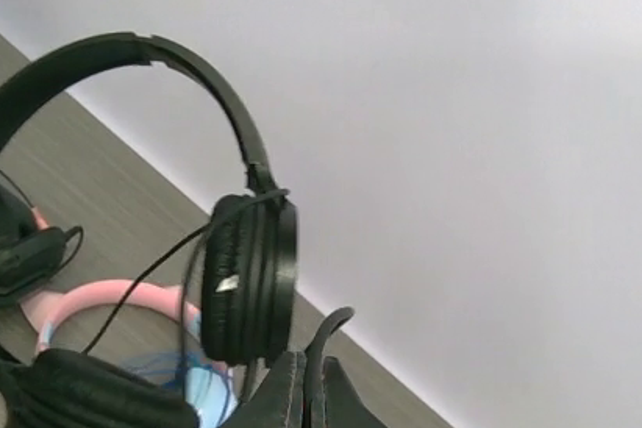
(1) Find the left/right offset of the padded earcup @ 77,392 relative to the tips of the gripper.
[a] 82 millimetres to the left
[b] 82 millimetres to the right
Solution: a
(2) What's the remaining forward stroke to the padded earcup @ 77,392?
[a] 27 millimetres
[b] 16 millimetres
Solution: a
